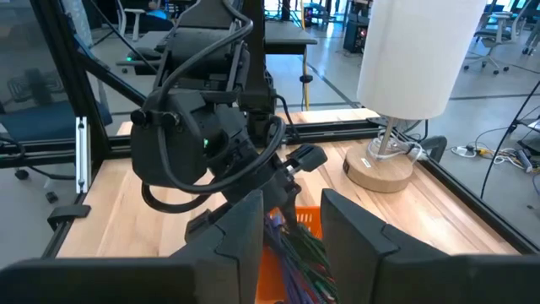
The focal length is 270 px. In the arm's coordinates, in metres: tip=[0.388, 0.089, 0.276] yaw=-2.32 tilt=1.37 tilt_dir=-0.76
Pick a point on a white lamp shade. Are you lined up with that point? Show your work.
White lamp shade: pixel (420, 30)
Spot straight below the gripper: below the image
Offset right in the image ≈ 0.210 m
Offset up in the image ≈ 0.343 m
Image right, in the arm's axes = (cos(yaw), sin(yaw)) = (cos(-2.32), sin(-2.32)) = (-0.681, -0.732)
Image up, in the arm's axes = (-sin(yaw), cos(yaw)) = (0.732, -0.681)
Move = offset right * image right + offset up * image up = 0.210 * (-0.681, -0.732) + 0.343 * (0.732, -0.681) = (0.108, -0.387) m
New position = tip + move = (0.388, 0.089) + (0.108, -0.387) = (0.496, -0.298) m
Length of the move = sqrt(0.108^2 + (-0.387)^2) = 0.402 m
Lined up (within 0.02 m)? 0.402 >= 0.02, so no
